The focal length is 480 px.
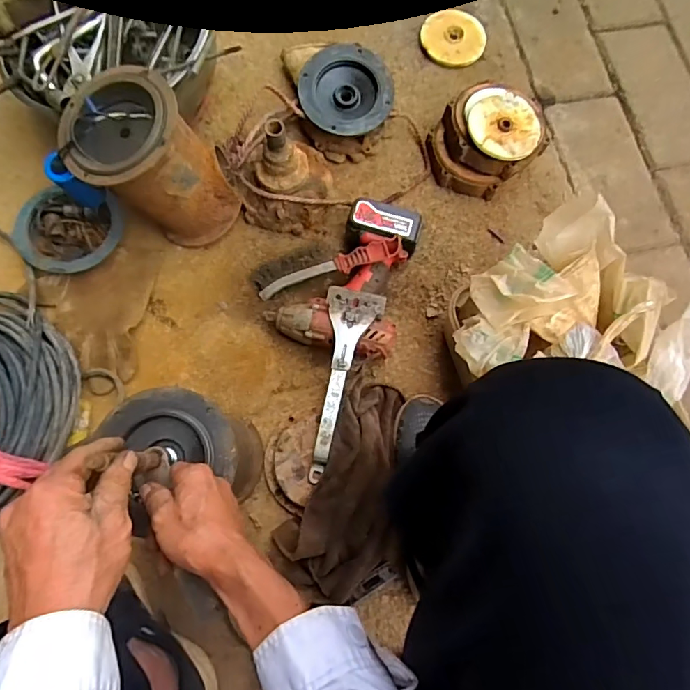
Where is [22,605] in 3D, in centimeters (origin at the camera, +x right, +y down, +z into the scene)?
(-19.6, 15.8, 29.3)

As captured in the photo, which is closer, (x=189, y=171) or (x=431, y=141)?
(x=189, y=171)

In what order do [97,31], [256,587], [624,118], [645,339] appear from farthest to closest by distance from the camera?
1. [624,118]
2. [97,31]
3. [645,339]
4. [256,587]

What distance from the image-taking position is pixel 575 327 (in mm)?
584

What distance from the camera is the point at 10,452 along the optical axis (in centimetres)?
59.2

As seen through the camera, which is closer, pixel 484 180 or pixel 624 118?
pixel 484 180

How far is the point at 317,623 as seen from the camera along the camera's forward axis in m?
0.337

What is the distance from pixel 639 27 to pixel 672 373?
2.438 feet

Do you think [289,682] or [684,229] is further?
[684,229]

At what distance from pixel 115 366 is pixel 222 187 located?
0.996 ft

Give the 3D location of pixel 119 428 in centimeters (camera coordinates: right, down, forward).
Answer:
(-23.2, 8.6, 49.4)

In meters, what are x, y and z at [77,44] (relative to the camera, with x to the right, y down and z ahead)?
(-0.392, -0.440, 0.705)

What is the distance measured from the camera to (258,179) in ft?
2.411

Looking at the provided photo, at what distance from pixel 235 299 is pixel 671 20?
1.051 m

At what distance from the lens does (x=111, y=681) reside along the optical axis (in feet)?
0.954

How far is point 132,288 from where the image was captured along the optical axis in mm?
727

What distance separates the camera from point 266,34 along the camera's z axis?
2.821 ft

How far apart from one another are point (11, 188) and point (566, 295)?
2.773ft

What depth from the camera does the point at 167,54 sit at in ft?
2.466

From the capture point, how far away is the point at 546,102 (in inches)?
34.64

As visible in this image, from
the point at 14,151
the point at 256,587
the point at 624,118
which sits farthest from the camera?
the point at 624,118

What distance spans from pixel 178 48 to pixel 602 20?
2.617 ft

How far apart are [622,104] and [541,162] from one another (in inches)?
8.41
